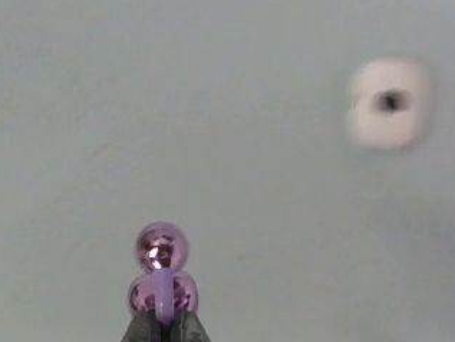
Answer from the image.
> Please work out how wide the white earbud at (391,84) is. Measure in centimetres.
approximately 4.9cm
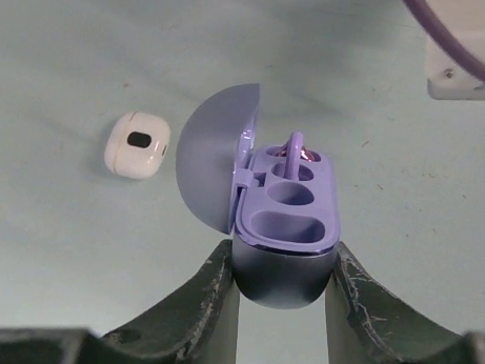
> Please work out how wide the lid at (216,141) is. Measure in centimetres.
approximately 1.8cm
